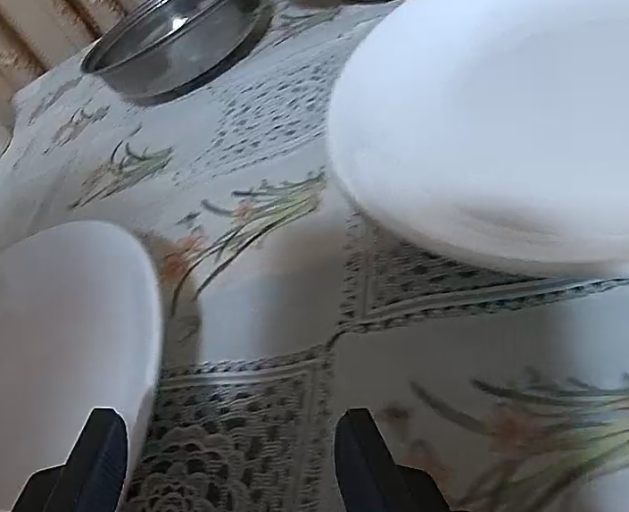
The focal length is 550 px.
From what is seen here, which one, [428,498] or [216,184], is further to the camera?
[216,184]

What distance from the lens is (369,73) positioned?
22.0 centimetres

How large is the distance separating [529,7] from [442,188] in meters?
0.117

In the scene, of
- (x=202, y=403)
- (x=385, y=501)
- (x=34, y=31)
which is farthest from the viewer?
(x=34, y=31)

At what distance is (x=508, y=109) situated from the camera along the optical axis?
205 mm

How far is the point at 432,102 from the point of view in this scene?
224 millimetres

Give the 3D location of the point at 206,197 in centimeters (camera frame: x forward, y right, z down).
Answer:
(25.7, -5.1, -2.8)

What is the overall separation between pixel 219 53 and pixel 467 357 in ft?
0.866

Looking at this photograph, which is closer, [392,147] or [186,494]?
[186,494]

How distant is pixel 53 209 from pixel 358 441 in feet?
0.999

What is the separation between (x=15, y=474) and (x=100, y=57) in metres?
0.314

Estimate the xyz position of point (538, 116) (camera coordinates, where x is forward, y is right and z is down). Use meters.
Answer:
(0.195, 0.087, -0.053)

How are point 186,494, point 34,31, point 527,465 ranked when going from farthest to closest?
1. point 34,31
2. point 186,494
3. point 527,465

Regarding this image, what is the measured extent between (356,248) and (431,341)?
0.049 metres

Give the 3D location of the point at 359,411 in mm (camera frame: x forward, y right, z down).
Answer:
(110, 10, 32)

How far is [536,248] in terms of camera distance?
0.128 metres

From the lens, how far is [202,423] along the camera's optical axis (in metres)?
0.168

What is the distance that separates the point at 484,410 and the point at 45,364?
0.181 metres

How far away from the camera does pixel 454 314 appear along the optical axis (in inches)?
6.15

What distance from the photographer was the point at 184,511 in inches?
5.85

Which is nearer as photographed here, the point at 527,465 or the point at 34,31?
the point at 527,465

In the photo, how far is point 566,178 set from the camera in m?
0.170

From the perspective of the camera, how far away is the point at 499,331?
0.482 ft
